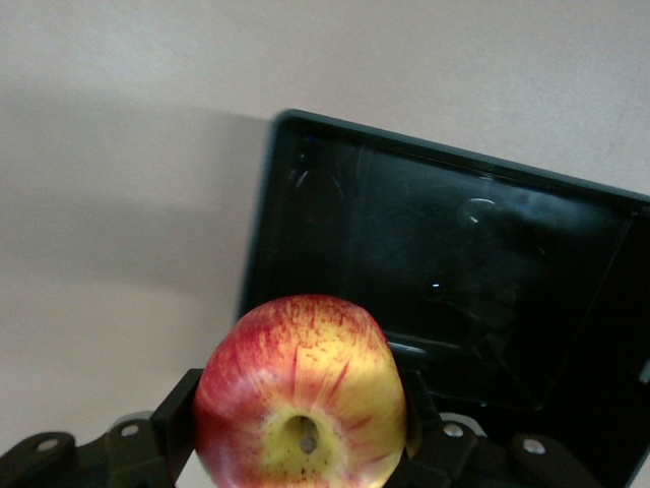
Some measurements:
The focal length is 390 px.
**What's the z-distance of the box at <457, 264> from the camera?
A) 35 cm
B) 68 cm
C) 263 cm
D) 134 cm**
A

**What's the z-distance of the surface at <289, 468> from the camera?
A) 12 cm
B) 5 cm**
A

**I want to know how far the surface at <229, 31> is from the camera.
A) 61 cm
B) 29 cm**
B

**Where along the depth axis is the surface at <476, 150>, counting from the camera?
A) 32 cm
B) 45 cm
C) 23 cm**
A

**Determine whether the surface at <159, 204> or the surface at <260, 224> is closer to the camera.
A) the surface at <260, 224>
B) the surface at <159, 204>**
A

**How far is it from the surface at <590, 67> over to the box at <457, 264>?
A) 34 cm
B) 18 cm**
B

**Is the distance from the camera to the surface at <590, 67> smaller than the distance from the camera to the surface at <199, 354>?
A) No
B) Yes**
B

